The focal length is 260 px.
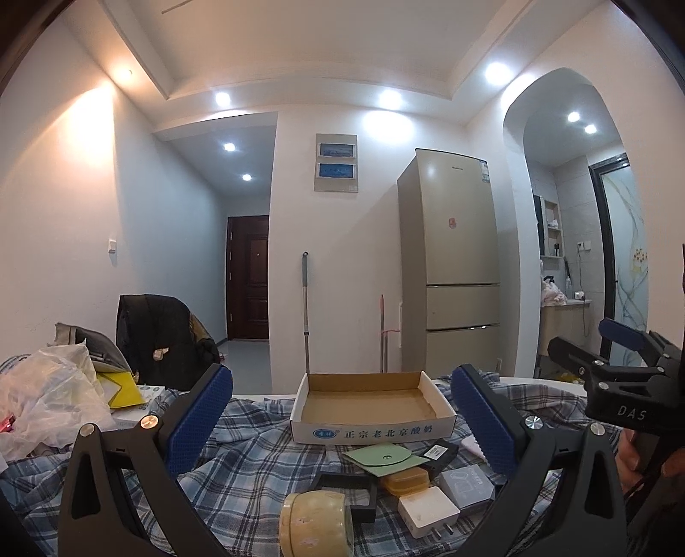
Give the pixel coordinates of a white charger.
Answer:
[428,510]

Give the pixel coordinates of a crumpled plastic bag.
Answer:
(46, 398)

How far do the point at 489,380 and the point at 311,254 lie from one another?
1.510 meters

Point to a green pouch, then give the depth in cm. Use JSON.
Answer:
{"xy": [382, 461], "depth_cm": 25.5}

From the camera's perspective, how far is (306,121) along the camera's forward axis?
180.5cm

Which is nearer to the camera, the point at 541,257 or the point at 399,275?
the point at 399,275

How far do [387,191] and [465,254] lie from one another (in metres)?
0.799

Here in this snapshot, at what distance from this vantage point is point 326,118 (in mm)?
1820

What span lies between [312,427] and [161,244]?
2.663 m

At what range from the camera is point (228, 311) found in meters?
4.265

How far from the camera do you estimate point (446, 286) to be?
4.569 feet

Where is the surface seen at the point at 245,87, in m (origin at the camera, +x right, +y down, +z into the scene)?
(-0.748, -1.562, 1.487)

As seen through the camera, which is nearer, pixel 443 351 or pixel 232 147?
pixel 443 351

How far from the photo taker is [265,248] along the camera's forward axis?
429.6 cm

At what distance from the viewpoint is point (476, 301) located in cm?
140.8

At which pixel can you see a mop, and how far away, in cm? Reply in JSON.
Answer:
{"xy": [306, 312], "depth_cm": 178.9}

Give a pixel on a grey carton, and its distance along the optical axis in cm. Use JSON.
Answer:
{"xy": [466, 482], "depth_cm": 20.0}

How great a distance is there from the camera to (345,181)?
1.836 meters

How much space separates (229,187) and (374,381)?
13.126 feet

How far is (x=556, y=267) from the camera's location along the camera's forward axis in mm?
2047

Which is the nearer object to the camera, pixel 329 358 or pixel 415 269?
pixel 415 269

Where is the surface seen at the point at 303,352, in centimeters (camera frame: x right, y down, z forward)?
(-27.2, 44.3, 179.2)

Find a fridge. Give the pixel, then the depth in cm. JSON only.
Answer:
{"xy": [453, 266], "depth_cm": 139.4}
